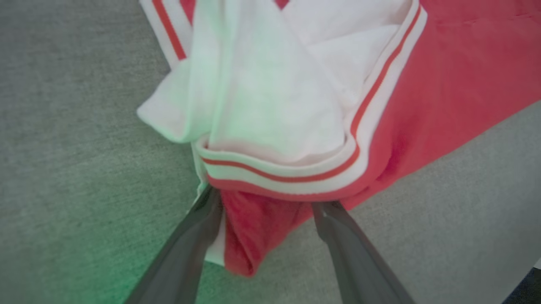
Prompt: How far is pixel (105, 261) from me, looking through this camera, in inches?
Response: 2.8

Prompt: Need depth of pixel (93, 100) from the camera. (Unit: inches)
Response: 2.9

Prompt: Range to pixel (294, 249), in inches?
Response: 3.6

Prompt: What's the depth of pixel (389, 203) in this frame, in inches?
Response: 4.3

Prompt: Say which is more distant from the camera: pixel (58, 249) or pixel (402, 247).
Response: pixel (402, 247)

